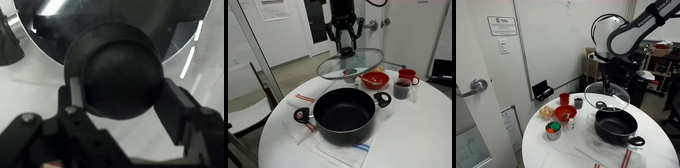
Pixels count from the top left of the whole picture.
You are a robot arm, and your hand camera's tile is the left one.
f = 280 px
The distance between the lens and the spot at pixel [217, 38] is 47 centimeters.
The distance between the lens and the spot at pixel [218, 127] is 13 centimeters.
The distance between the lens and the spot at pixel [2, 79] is 47 centimeters.
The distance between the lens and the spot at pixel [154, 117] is 51 centimeters.
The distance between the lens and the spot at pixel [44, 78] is 47 centimeters.
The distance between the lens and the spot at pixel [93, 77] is 16 centimeters.
